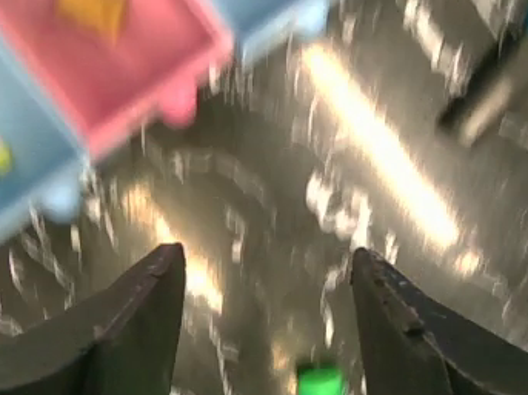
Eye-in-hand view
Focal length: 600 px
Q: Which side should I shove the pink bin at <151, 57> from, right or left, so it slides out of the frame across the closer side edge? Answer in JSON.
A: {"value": "right"}
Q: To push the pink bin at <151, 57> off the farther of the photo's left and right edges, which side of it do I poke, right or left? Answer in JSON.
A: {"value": "left"}
